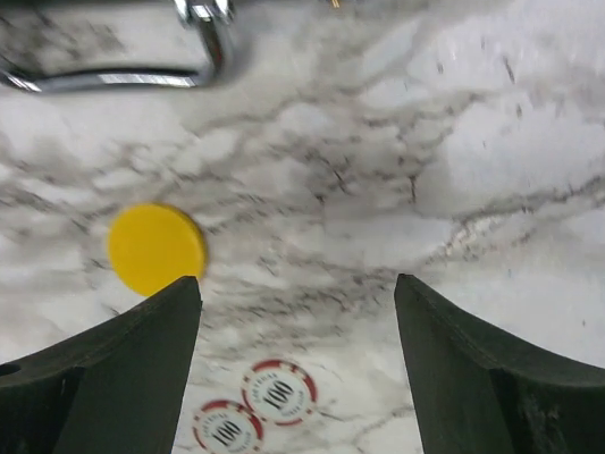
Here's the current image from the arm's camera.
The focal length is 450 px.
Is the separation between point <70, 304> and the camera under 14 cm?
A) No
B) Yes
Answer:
A)
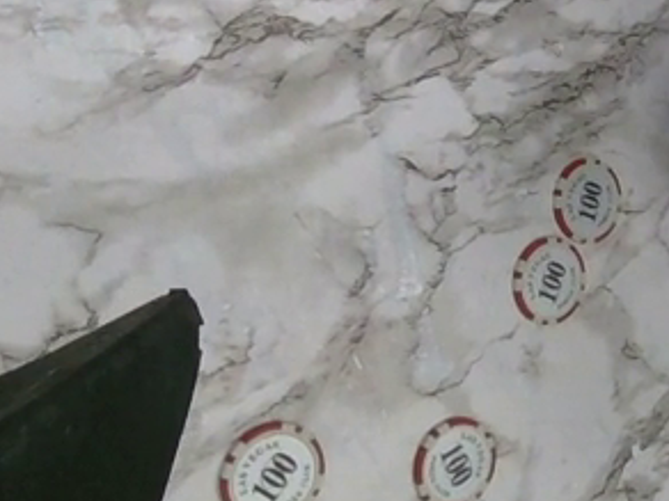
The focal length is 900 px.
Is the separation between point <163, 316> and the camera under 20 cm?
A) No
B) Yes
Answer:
B)
